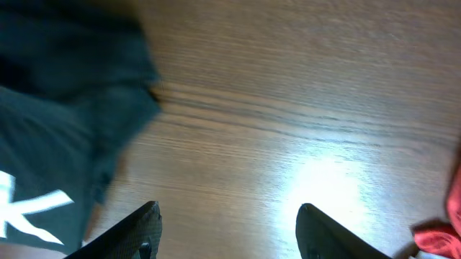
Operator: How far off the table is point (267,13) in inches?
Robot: 0.0
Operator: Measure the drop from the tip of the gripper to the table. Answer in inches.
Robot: 4.5
